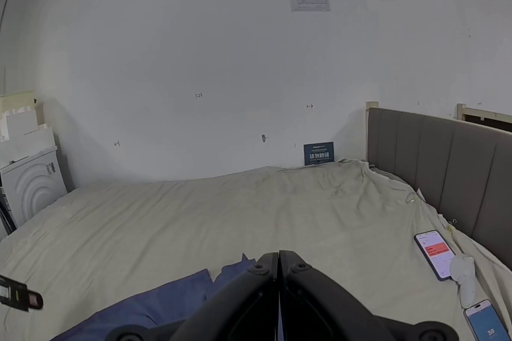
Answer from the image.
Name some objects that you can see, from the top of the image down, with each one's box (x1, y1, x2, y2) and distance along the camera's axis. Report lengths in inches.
dark blue sign: [304, 142, 335, 166], 48.5 in
smartphone: [414, 230, 455, 281], 16.0 in

